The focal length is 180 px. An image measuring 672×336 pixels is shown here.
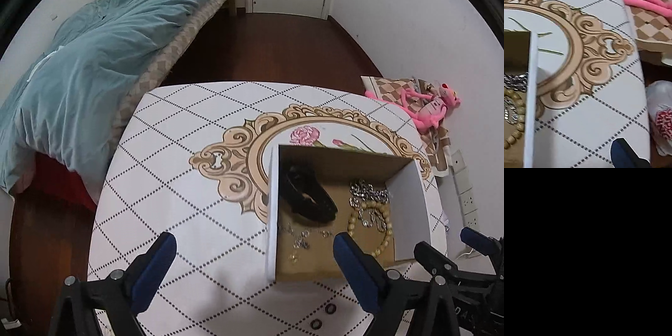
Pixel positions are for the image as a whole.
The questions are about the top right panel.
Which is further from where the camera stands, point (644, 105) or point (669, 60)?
point (669, 60)

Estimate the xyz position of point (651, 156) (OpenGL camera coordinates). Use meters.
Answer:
(0.271, -0.282, -0.661)

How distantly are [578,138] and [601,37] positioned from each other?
0.463 ft

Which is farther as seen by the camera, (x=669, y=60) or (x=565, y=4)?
(x=669, y=60)

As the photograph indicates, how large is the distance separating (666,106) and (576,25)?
486mm

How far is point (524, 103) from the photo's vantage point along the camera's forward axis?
191 mm

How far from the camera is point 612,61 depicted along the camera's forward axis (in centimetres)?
24.4

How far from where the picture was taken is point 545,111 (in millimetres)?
198

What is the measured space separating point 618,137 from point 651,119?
449mm

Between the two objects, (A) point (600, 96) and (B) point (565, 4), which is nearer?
(A) point (600, 96)

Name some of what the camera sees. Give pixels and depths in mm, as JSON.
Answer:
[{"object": "patterned table", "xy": [585, 124], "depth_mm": 205}, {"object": "open cardboard box", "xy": [531, 101], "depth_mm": 128}]

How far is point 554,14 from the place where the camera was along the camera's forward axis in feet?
0.83

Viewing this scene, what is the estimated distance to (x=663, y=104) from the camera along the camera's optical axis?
61.6 cm

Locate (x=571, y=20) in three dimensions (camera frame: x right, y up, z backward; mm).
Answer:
(-21, 93, -254)

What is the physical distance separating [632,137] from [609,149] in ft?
0.11

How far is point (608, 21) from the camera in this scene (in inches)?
10.61

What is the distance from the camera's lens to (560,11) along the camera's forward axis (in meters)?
0.26

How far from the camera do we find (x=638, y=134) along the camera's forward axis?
0.22 metres
